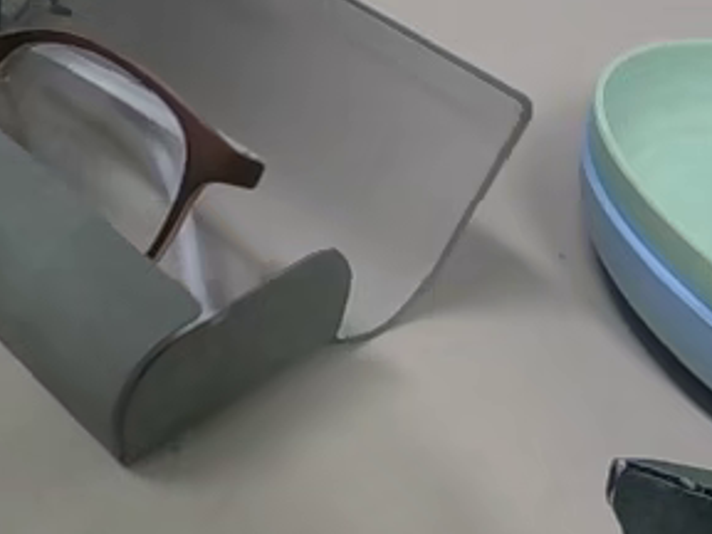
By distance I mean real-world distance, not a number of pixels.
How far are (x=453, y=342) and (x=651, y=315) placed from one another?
0.140ft

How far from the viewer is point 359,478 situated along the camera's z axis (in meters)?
0.176

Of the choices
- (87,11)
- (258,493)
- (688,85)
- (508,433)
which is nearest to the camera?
(258,493)

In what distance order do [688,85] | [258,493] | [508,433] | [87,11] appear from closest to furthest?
[258,493]
[508,433]
[87,11]
[688,85]

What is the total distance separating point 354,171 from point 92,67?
61 millimetres

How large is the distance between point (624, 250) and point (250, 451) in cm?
9.8

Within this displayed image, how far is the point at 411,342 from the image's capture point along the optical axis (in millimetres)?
210

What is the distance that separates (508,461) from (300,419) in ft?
0.133

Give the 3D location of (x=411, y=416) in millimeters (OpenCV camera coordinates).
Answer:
(11, 29, 193)

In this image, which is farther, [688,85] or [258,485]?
[688,85]

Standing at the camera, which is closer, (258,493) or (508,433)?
(258,493)

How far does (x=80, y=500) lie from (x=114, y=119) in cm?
8.3

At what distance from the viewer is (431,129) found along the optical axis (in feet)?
0.693

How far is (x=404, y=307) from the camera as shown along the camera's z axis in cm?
21.9

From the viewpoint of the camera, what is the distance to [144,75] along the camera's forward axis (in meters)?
0.192

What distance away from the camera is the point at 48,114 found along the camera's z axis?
0.201 meters

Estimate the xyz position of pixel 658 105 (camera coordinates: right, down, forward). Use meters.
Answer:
(0.081, -0.043, 0.293)

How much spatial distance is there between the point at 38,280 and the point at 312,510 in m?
0.062

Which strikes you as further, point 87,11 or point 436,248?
point 87,11

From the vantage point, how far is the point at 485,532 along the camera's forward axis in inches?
6.84

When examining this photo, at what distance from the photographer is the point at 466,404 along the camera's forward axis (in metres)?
0.200

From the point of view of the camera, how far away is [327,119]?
225 mm

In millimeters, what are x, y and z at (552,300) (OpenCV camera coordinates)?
(44, 8, 238)
